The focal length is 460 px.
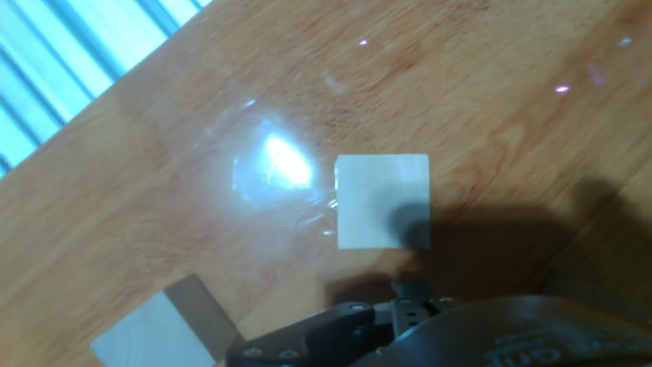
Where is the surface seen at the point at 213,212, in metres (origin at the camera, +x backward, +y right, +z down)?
(-0.292, -0.075, 0.017)

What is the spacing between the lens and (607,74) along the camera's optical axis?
291 mm

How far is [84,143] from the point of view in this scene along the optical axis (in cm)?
29.3

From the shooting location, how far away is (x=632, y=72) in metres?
0.291

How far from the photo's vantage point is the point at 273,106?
0.292 metres

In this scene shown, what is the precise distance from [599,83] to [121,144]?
0.304m

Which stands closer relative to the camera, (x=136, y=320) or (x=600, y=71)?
(x=136, y=320)

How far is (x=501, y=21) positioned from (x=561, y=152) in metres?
0.090

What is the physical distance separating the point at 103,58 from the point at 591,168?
1.037 ft

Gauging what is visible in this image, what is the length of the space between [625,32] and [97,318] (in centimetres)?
37.9

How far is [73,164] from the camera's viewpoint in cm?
29.3

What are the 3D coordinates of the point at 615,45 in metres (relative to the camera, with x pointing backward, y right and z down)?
(-0.291, 0.179, -0.088)

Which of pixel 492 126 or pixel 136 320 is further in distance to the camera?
pixel 492 126

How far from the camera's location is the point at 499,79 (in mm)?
292

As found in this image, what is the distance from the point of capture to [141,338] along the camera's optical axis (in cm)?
24.0

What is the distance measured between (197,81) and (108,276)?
13.5cm

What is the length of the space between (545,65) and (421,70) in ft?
0.256

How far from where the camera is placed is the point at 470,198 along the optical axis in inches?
11.45

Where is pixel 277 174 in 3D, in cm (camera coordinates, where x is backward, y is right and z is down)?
(-29.2, -3.5, -0.7)

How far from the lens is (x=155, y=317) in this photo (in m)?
0.240

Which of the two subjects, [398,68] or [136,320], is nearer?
[136,320]
